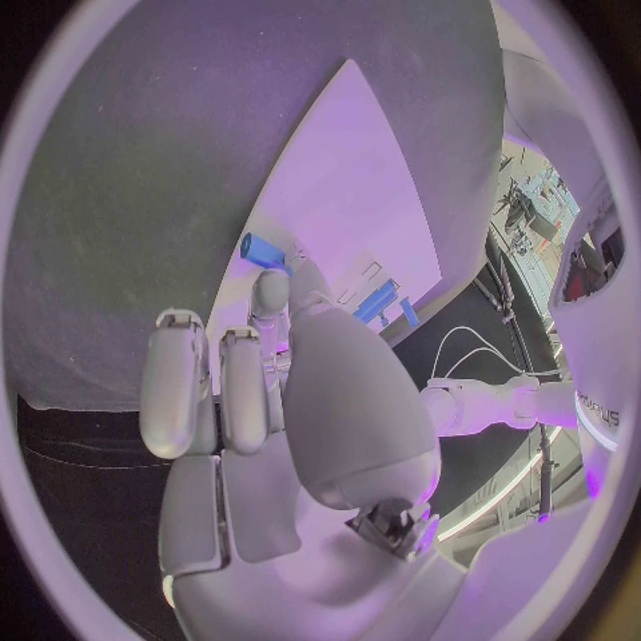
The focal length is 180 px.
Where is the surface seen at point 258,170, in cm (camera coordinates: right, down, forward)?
(-3.0, -6.4, 8.2)

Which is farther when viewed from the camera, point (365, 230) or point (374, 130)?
point (365, 230)

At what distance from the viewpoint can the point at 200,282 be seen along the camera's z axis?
118 mm

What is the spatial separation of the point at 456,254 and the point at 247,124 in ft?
1.230

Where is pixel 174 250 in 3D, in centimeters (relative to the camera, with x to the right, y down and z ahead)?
(-8.8, -3.5, 9.0)

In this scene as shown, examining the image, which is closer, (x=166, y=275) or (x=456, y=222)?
(x=166, y=275)

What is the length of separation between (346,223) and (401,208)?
5.9 cm

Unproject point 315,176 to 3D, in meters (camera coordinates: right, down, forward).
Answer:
(0.001, -0.068, 0.095)

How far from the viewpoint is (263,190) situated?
89 millimetres

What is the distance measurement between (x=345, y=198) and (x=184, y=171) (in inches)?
3.93

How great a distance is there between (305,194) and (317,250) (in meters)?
0.044

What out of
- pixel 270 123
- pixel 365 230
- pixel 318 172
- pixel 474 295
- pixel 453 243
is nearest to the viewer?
pixel 270 123

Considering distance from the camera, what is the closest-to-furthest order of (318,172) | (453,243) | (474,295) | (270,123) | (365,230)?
(270,123) < (318,172) < (365,230) < (453,243) < (474,295)

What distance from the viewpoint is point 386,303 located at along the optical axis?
202mm

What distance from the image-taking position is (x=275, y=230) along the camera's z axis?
4.42 inches

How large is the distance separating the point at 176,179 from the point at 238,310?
10.4cm

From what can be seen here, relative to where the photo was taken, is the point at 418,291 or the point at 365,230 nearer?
the point at 365,230

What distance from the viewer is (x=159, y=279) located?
98 mm

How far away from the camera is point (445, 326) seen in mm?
659

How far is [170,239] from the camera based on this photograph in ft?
0.277

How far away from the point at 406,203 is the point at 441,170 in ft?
0.156

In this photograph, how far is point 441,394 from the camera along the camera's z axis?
1.039ft

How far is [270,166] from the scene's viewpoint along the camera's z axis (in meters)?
0.083
